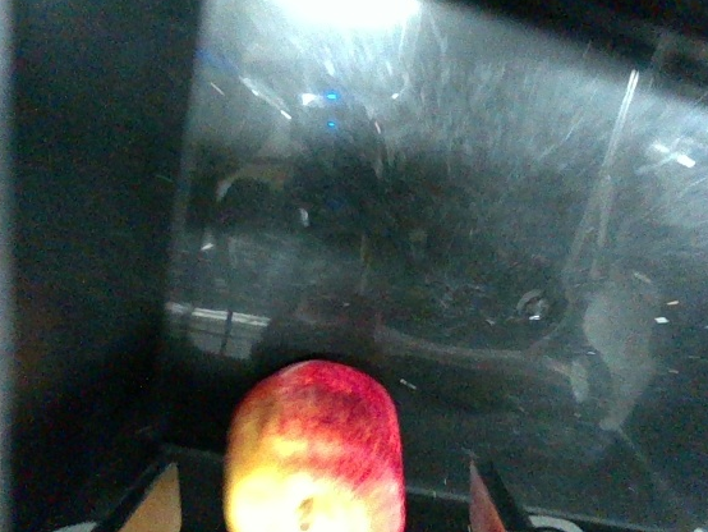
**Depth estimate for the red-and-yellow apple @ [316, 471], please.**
7 inches

